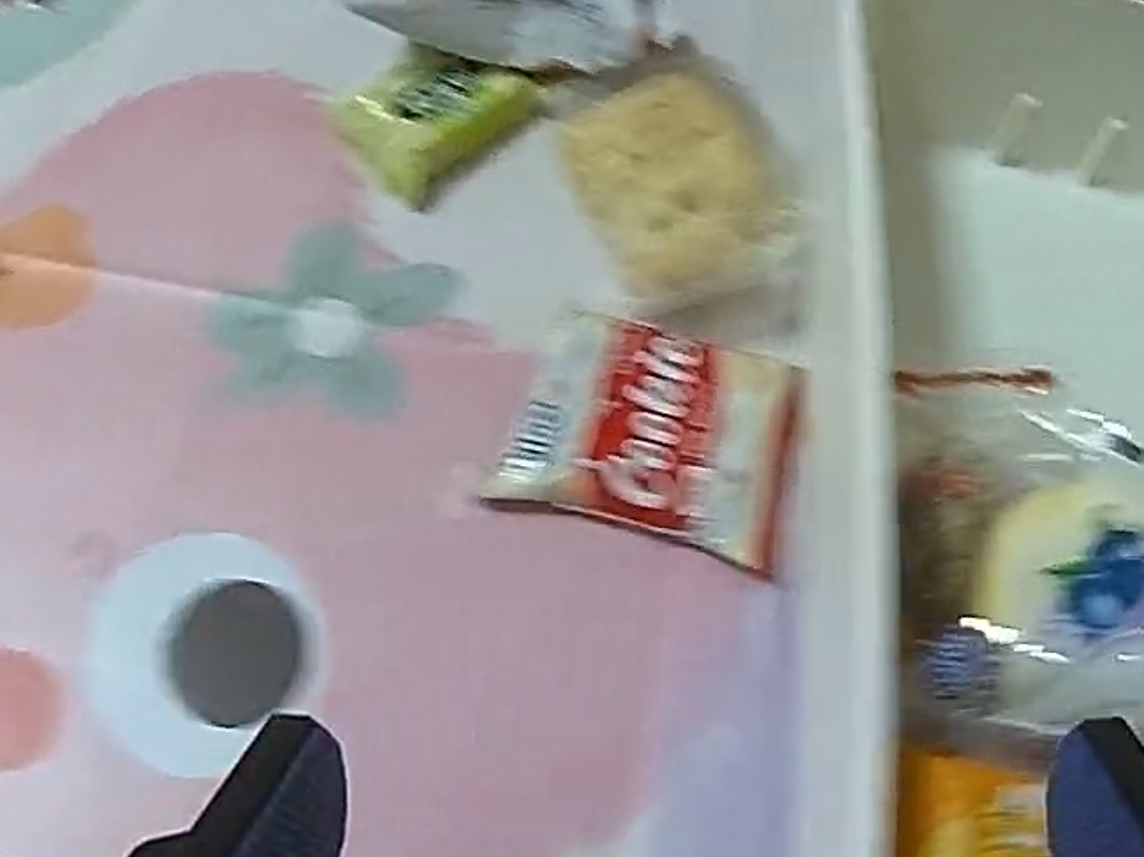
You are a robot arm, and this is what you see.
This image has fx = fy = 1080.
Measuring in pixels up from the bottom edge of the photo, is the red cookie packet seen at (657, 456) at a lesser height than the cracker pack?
yes
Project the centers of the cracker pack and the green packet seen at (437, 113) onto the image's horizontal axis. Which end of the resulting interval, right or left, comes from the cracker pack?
right
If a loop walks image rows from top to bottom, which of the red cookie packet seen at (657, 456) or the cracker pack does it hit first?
the cracker pack
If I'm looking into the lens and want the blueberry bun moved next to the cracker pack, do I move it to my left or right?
right
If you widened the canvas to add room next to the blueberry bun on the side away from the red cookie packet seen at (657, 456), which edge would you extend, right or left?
right
